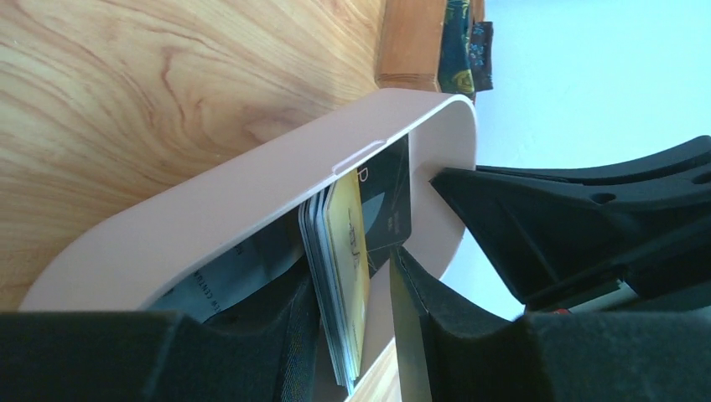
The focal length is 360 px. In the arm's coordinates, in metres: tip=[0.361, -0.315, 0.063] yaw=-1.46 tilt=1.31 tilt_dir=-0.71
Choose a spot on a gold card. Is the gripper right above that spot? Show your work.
Gold card: at (344, 211)
Spot straight below the gripper: (358, 249)
Error right in the picture ≈ -0.018 m
Error up in the picture ≈ 0.019 m
Picture right, in the arm's axes = (cos(yaw), sin(yaw)) = (cos(-1.46), sin(-1.46)) = (0.111, -0.994)
Picture up, in the arm's axes = (-sin(yaw), cos(yaw)) = (0.994, 0.111)
Move = error right × picture right + error up × picture up = -0.018 × (0.111, -0.994) + 0.019 × (0.994, 0.111) = (0.017, 0.020) m
New position = tip + move = (0.361, -0.315) + (0.017, 0.020) = (0.378, -0.295) m
Length of the move = √(0.017² + 0.020²) = 0.026 m
Lined up (within 0.02 m)? 0.026 ≥ 0.02, so no
